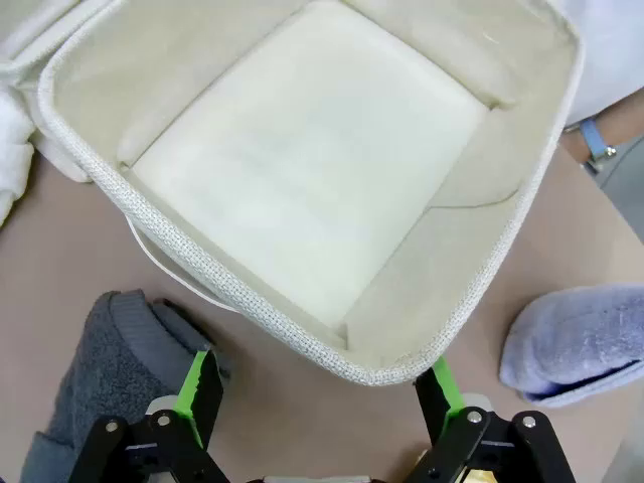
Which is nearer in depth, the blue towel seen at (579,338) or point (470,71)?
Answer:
The blue towel seen at (579,338).
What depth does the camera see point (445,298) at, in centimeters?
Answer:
Approx. 15 cm.
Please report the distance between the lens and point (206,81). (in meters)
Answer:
Approx. 0.26 m.
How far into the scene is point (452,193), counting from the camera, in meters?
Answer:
Approx. 0.25 m.
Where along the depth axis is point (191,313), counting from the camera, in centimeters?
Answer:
Approx. 24 cm.
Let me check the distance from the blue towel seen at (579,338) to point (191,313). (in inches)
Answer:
Approx. 10 in.
